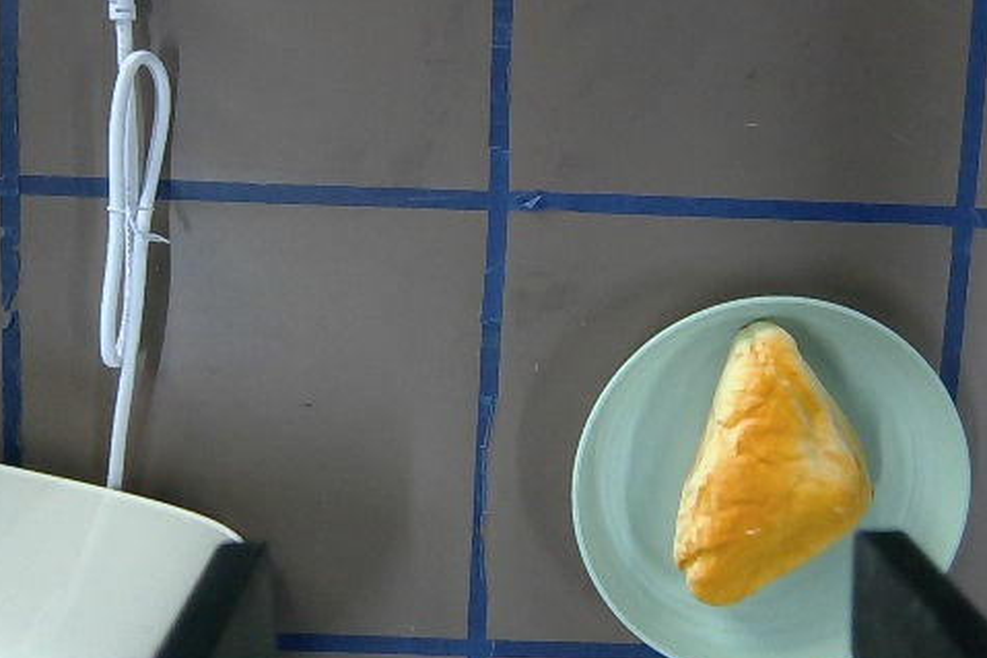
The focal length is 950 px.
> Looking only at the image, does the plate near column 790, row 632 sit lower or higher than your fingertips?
Lower.
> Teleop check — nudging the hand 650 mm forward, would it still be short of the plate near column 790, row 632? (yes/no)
No.
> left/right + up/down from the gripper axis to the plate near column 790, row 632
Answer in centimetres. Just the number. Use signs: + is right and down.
[+14.6, +19.2]
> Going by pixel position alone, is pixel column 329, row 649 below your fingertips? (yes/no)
Yes.
